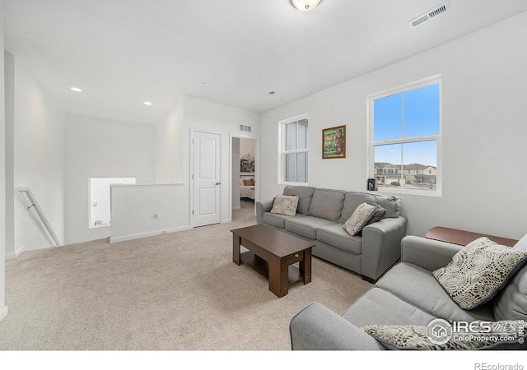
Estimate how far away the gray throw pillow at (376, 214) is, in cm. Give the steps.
Opposite edges: (376, 204), (367, 225)
True size: about 26.4 cm
Size in the image = sqrt((376 - 367)^2 + (225 - 204)^2) = 23 px
Focal length: about 200 px
Distance from the camera = focal length * true size / size in the image = 200 * 26.4 / 23 = 229.6 cm
